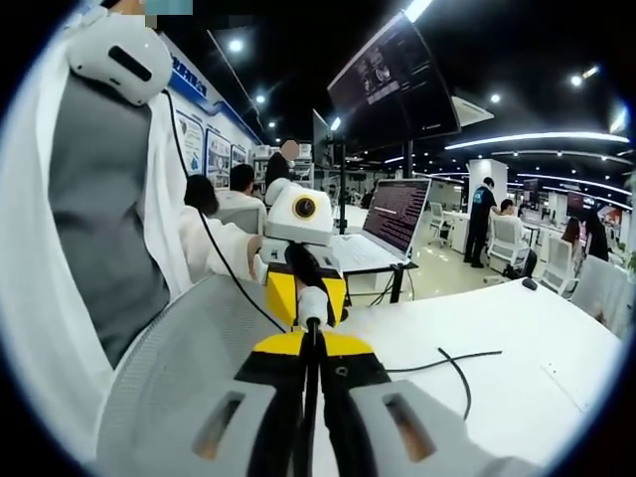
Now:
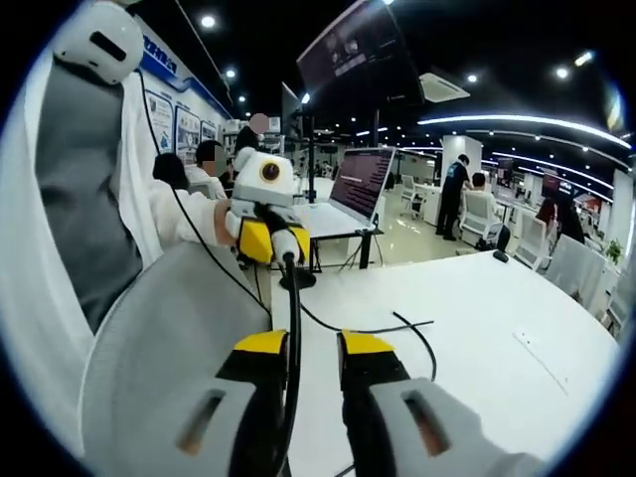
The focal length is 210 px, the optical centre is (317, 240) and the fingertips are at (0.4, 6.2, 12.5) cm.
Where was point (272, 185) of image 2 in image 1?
[307, 222]
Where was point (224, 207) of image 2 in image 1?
[255, 245]
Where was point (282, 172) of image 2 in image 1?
[318, 208]
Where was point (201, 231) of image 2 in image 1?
[232, 265]
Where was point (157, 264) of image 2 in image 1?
[186, 296]
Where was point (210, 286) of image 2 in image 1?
[238, 319]
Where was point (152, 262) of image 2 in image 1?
[180, 294]
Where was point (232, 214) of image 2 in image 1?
[259, 258]
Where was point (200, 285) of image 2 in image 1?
[228, 318]
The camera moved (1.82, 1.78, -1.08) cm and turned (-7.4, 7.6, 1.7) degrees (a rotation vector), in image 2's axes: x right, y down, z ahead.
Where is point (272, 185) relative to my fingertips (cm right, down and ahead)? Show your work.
Match in image 1: (307, 222)
Lens distortion: small
Corrected for the turn = (307, 222) rotated by (7.4, -7.6, -1.7) degrees = (277, 194)
Shift in y = 194 - 185 = 9 px, too small to triangulate
Estimated depth ~ 24.9 cm
Right of the camera ~ -5.6 cm
Down from the camera ~ -6.8 cm
From the fingertips = (right, down, depth) - fingertips = (-5.6, -6.8, 24.9) - (0.4, 6.2, 12.5) = (-6.0, -13.0, 12.4) cm
Would closing now pinch that exact spot? no
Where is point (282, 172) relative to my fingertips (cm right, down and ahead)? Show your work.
Match in image 1: (318, 208)
Lens distortion: too large to triangulate
Estimated depth ~ 25.1 cm
Right of the camera ~ -4.4 cm
Down from the camera ~ -8.6 cm
From the fingertips = (right, down, depth) - fingertips = (-4.4, -8.6, 25.1) - (0.4, 6.2, 12.5) = (-4.8, -14.8, 12.6) cm
Would closing now pinch that exact spot? no
